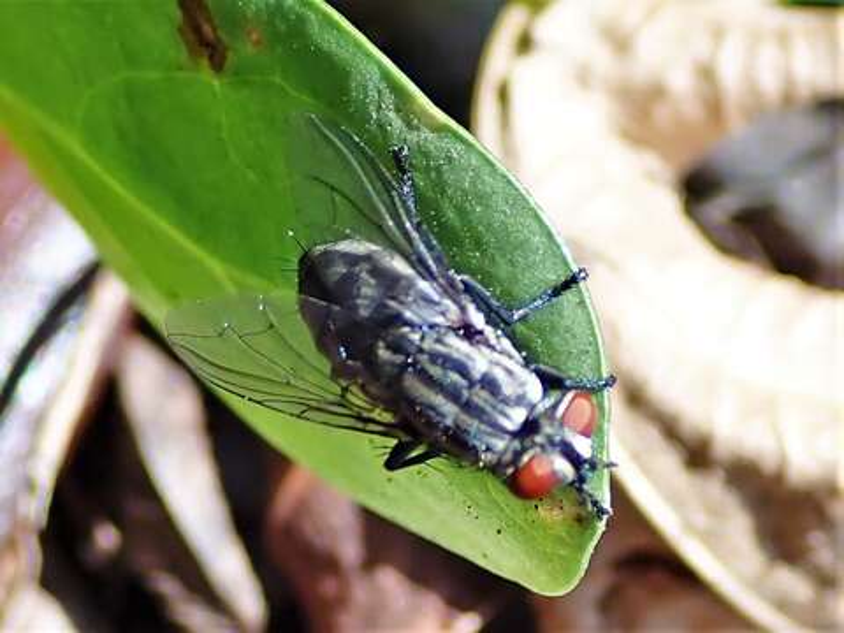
- the fly len: 1.5 cm
- viewer distance to the fly: 7.3 cm
